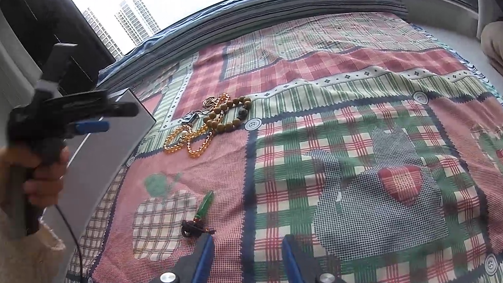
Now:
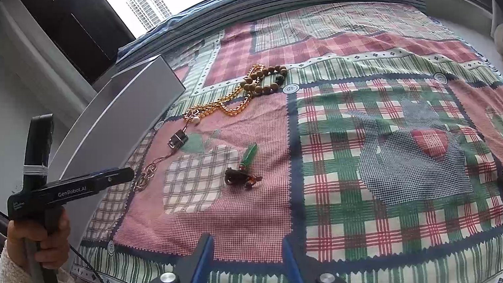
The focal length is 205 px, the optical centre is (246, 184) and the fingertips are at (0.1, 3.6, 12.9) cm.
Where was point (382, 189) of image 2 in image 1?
[337, 244]
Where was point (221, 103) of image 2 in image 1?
[186, 142]
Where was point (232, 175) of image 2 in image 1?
[186, 228]
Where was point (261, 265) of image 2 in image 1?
out of view
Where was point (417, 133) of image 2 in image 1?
[386, 173]
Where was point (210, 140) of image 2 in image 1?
[173, 184]
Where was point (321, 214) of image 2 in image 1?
[271, 271]
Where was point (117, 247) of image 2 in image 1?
out of view
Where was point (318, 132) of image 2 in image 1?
[273, 179]
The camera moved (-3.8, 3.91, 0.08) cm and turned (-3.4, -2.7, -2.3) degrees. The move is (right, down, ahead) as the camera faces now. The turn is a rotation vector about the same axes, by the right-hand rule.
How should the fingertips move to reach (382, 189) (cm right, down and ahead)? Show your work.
Match in image 1: (337, 244)
Lens distortion: too large to triangulate
Depth by eye ≈ 15.1 cm
Right of the camera ≈ 11.8 cm
Down from the camera ≈ 0.5 cm
From the fingertips = (right, down, depth) − fingertips = (11.8, 0.5, 15.1) − (0.1, 3.6, 12.9) = (11.7, -3.1, 2.2) cm
Between the fingers? no
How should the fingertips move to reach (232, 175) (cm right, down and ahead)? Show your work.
Match in image 1: (186, 228)
Lens distortion: small
Corrected for the turn = (186, 228) rotated by (3.4, 2.7, 2.3) degrees = (195, 213)
Disparity in y = 213 − 175 = 38 px
Pixels from centre = 213 − 184 = 29 px
Depth = (focal length × move down − pixels from centre × move ahead) ÷ disparity = (205 × 3.91 − 29 × 0.08) ÷ 38 = (801.55 − 2.32) ÷ 38 = 799.23 ÷ 38 = 21.0 cm
Right of the camera = (x − centre x) × depth ÷ focal length = (232 − 246) × 21.0 ÷ 205 = -1.4 cm
Down from the camera = (y − centre y) × depth ÷ focal length = (175 − 184) × 21.0 ÷ 205 = -0.9 cm
From the fingertips = (right, down, depth) − fingertips = (-1.4, -0.9, 21.0) − (0.1, 3.6, 12.9) = (-1.5, -4.5, 8.1) cm
Between the fingers? no
